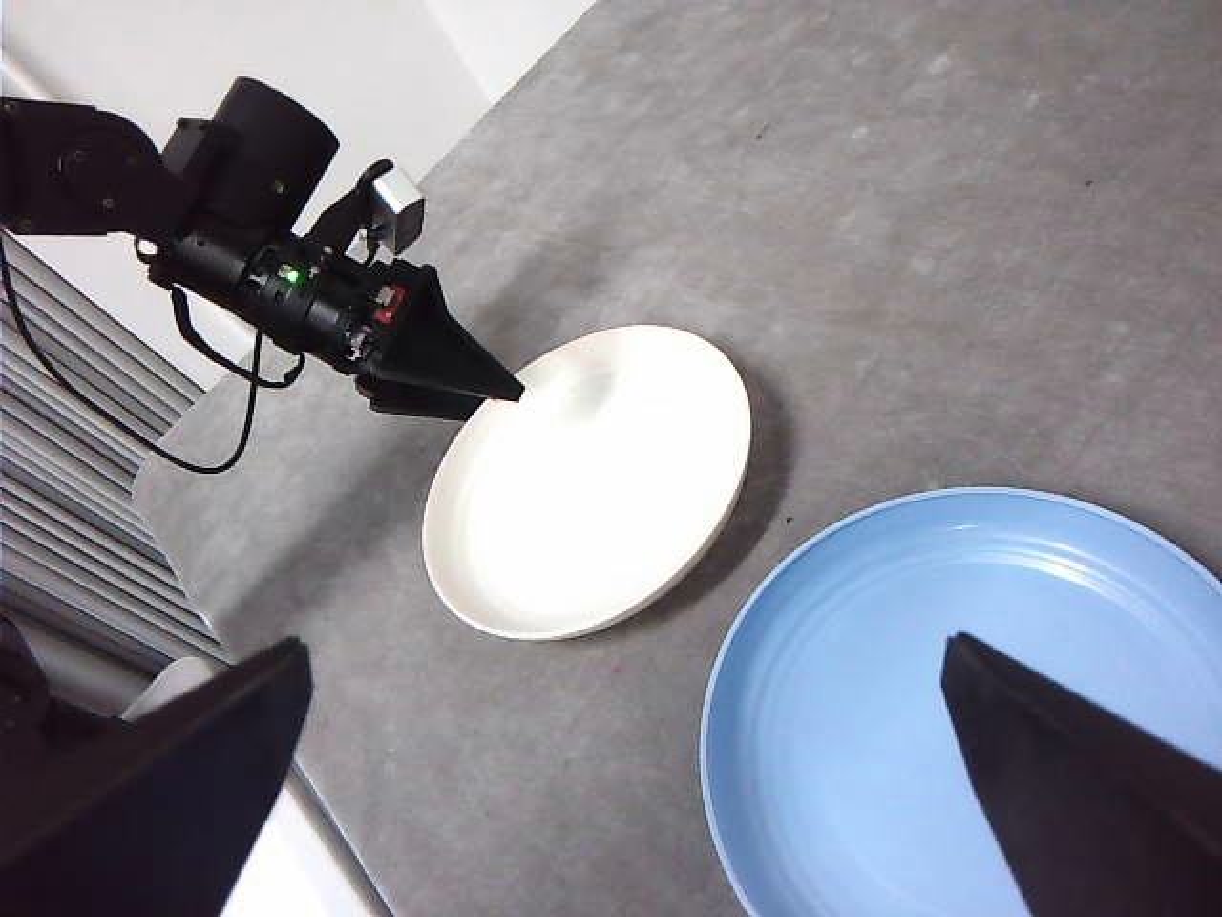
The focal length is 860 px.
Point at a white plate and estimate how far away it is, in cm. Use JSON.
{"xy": [579, 495], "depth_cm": 47.8}
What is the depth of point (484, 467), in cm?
51.2
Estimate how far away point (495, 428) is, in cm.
52.0
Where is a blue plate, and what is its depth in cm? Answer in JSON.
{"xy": [842, 810], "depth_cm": 32.5}
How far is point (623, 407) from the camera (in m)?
0.50
